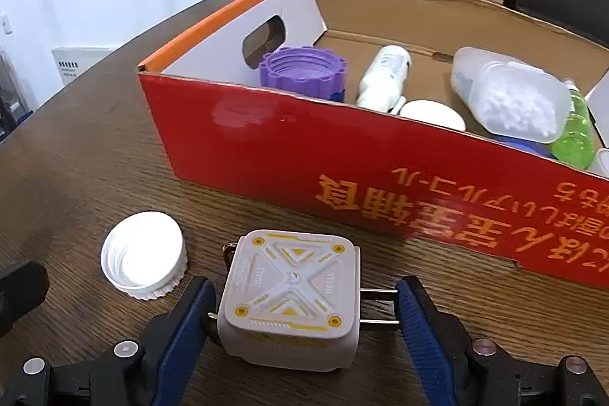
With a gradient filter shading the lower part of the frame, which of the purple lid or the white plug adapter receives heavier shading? the white plug adapter
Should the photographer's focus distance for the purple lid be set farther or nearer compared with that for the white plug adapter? farther
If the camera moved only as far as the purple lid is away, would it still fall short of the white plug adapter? no
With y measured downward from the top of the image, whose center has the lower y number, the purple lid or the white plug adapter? the purple lid
